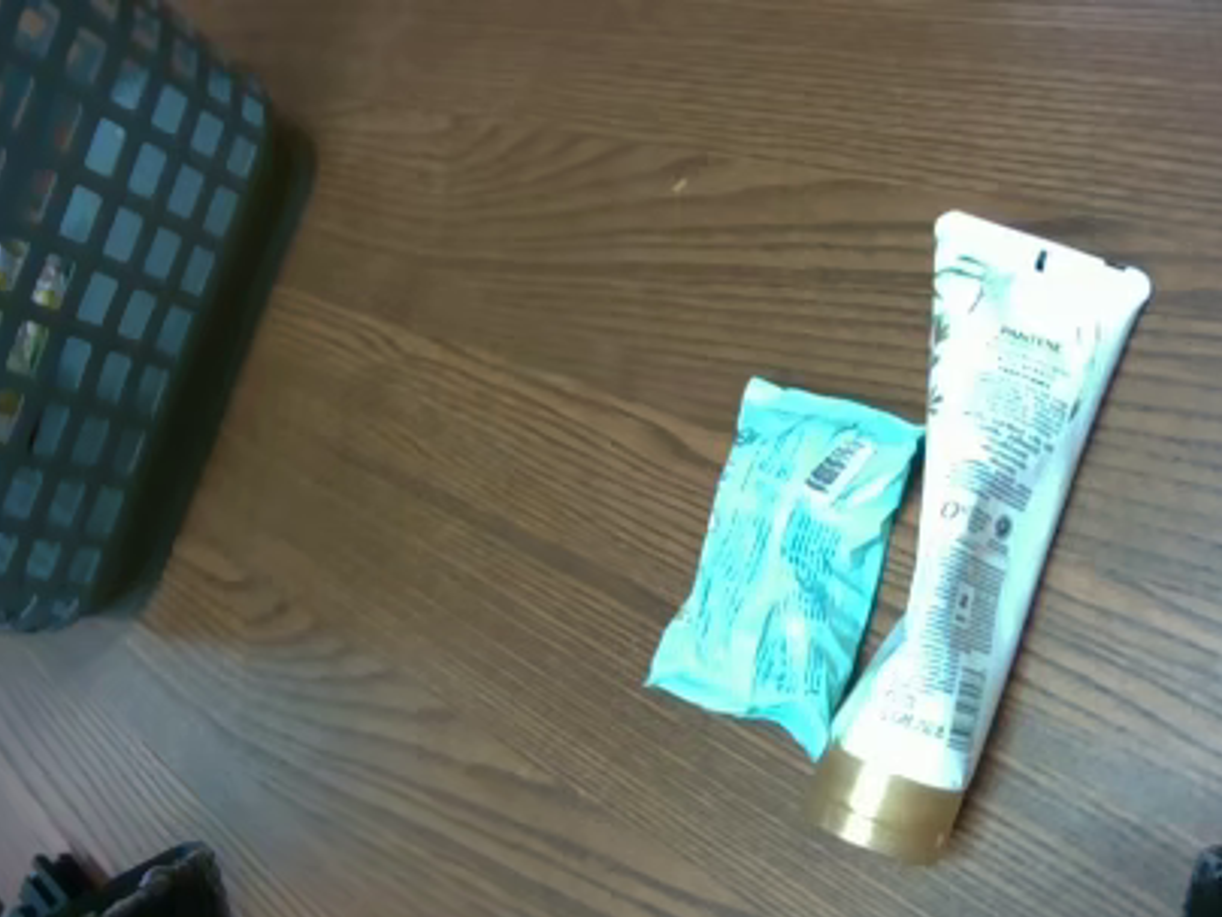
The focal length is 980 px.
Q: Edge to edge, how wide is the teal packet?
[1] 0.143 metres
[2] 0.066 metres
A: 2
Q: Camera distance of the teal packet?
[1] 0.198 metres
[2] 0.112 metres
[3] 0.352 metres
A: 3
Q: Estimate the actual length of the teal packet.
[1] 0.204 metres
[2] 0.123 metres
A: 2
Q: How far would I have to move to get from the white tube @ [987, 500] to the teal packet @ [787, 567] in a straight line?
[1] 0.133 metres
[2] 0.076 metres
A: 2
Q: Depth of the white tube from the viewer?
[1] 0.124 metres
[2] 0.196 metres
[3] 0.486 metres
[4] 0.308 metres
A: 4
